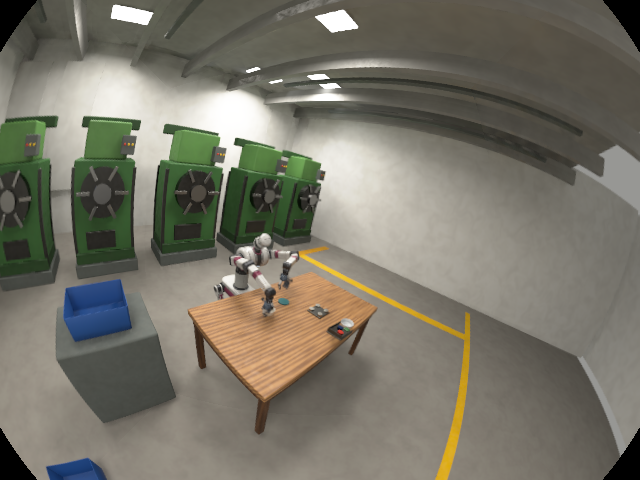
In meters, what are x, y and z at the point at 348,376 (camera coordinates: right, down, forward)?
(0.326, 1.562, 2.217)

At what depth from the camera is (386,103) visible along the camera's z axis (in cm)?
385.5

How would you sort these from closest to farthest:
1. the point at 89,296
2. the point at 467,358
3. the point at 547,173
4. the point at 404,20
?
the point at 89,296
the point at 404,20
the point at 467,358
the point at 547,173

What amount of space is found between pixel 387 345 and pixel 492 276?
11.968 ft

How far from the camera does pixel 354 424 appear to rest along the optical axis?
5.234 feet

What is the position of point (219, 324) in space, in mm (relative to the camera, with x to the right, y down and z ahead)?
(-784, 659, 1538)

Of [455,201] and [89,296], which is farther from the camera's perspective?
[455,201]

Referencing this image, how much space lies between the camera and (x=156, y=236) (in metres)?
3.366

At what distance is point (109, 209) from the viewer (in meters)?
2.102

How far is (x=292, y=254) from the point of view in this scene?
2254 millimetres

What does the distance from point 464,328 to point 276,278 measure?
3.948m

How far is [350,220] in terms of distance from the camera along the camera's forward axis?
658.4 cm

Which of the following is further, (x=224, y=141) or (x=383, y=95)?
(x=224, y=141)

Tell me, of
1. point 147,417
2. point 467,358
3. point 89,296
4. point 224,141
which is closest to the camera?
point 89,296

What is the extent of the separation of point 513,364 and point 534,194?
3840 millimetres

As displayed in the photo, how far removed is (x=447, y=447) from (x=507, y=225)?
16.023 ft

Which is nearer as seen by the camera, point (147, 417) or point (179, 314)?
point (147, 417)

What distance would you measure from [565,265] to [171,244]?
28.253 feet

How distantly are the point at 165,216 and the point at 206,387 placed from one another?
2735 millimetres

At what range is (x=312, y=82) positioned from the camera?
12.825 feet

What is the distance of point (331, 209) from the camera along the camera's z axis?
273.04 inches

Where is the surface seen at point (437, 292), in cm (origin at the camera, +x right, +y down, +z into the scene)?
(309.8, 138.4, 522.6)

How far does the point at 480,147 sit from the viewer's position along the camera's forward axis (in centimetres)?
419.6
